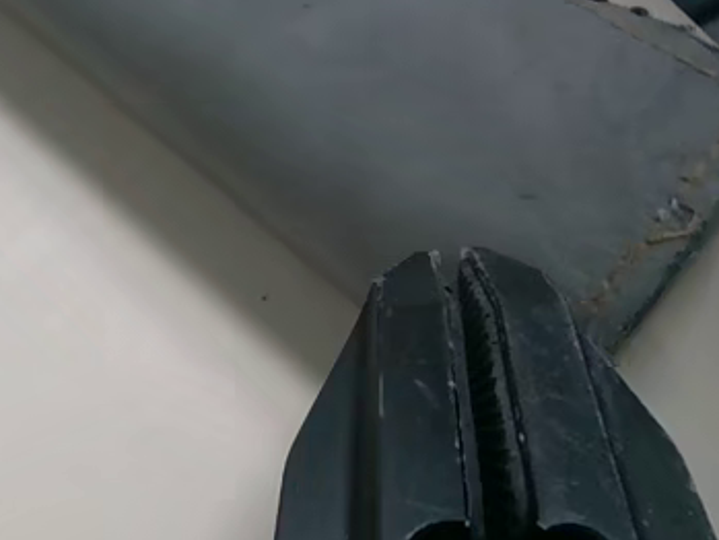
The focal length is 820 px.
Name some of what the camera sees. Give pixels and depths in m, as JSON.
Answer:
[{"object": "case", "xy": [324, 58], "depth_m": 0.118}]

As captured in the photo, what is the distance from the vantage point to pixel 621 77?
0.365ft

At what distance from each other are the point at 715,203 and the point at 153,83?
0.086 metres

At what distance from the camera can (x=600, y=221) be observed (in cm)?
10.4

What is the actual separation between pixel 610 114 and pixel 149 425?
3.24 inches

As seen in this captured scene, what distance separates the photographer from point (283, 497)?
65mm

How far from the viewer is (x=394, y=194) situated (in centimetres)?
11.0

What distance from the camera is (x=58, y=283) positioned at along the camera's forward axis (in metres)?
0.139

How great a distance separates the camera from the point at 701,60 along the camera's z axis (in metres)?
0.111

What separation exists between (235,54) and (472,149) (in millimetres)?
39

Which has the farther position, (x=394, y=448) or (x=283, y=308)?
(x=283, y=308)

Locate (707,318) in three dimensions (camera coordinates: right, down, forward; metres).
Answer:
(0.055, 0.008, 0.130)

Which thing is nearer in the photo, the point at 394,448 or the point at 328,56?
the point at 394,448

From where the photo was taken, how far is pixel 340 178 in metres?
0.114

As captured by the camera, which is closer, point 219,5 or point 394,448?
point 394,448

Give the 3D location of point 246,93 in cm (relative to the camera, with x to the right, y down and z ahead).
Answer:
(-1.7, -2.6, 12.0)

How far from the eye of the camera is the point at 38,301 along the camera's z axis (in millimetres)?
137
